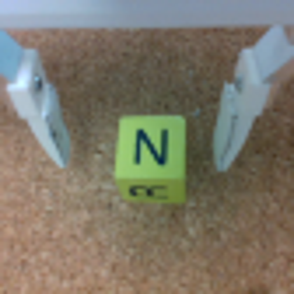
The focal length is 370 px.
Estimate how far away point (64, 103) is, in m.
0.244
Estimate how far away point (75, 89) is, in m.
0.249
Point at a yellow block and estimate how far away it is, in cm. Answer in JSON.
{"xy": [152, 166], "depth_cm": 17.6}
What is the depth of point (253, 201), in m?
0.198
